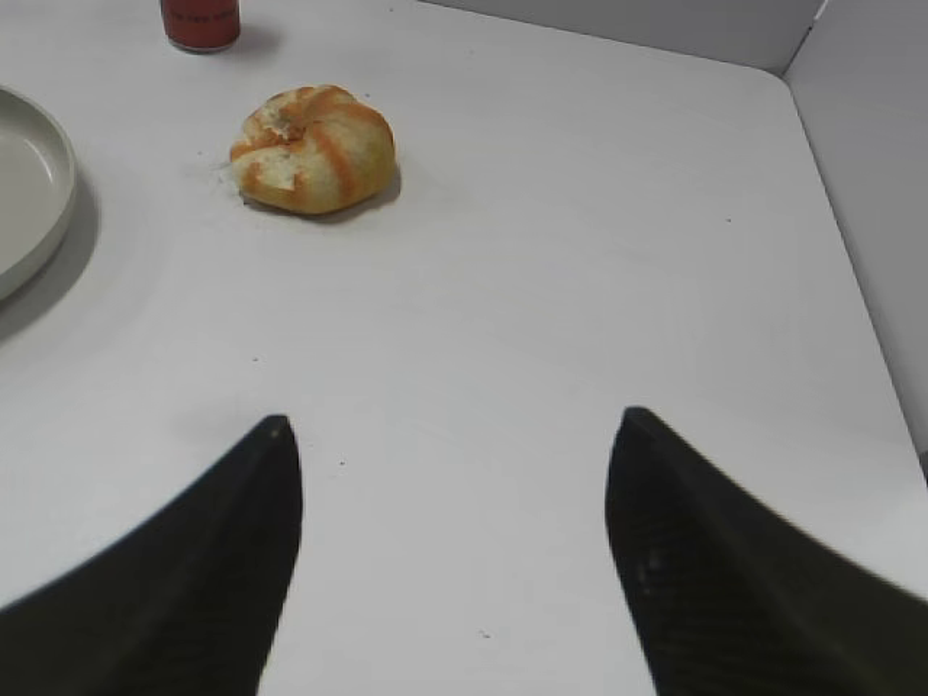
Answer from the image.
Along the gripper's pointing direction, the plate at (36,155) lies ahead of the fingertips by 350 millimetres.
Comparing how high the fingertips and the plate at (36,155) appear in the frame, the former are lower.
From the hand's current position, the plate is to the left.
